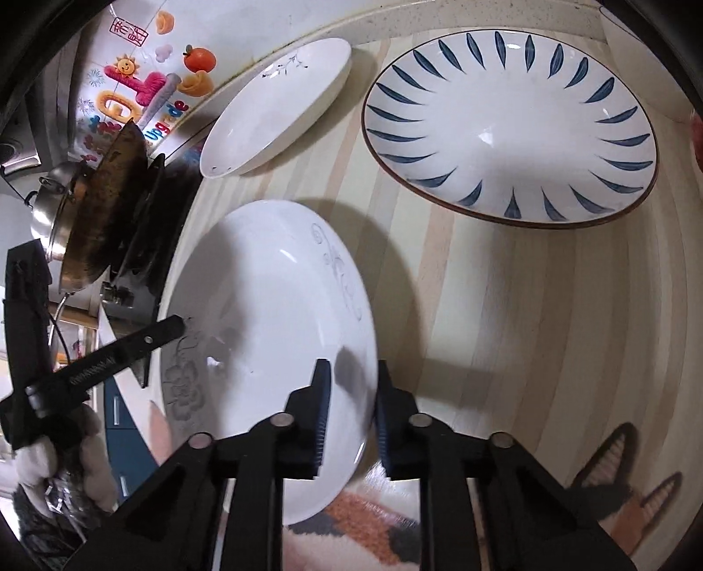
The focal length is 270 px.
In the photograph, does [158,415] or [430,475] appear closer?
[430,475]

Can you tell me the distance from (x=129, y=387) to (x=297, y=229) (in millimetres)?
441

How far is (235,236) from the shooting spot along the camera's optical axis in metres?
0.183

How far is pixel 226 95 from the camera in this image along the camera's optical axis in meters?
0.311

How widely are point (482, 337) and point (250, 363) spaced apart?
0.483 ft

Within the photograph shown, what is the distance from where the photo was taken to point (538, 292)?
102 mm

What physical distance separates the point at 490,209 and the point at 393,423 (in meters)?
0.106

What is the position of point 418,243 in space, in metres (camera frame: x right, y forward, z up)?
(0.036, 0.137, 0.028)

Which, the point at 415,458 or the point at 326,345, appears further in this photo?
the point at 326,345

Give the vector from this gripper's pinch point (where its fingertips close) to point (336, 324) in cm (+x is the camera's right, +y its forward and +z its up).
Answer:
(-0.8, 1.3, 2.3)

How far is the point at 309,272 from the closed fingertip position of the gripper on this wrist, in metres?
0.064

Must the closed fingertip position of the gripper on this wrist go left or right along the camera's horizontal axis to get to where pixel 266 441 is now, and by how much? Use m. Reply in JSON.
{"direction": "left", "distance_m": 0.025}

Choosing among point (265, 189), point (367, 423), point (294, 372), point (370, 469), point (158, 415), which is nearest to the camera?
point (367, 423)

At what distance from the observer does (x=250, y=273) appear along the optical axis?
0.616 feet

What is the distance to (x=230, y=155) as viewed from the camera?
0.882 ft

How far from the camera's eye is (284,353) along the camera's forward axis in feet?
0.533

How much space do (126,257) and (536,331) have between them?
444mm

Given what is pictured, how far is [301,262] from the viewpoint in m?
0.162

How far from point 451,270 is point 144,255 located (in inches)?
15.77

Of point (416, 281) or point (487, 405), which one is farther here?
point (416, 281)

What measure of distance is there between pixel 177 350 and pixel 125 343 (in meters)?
0.057

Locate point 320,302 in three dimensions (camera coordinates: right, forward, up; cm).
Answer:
(-1.6, 15.2, -0.2)

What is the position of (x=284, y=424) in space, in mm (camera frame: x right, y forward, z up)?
(-20, 75, -39)

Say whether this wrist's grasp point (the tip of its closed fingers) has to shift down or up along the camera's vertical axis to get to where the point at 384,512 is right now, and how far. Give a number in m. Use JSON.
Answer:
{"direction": "down", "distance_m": 0.079}

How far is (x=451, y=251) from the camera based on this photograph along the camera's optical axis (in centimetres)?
12.7

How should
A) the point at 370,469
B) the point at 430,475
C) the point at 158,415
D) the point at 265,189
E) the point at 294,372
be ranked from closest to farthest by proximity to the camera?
the point at 430,475 < the point at 370,469 < the point at 294,372 < the point at 265,189 < the point at 158,415

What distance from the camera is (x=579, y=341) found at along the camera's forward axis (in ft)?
0.286
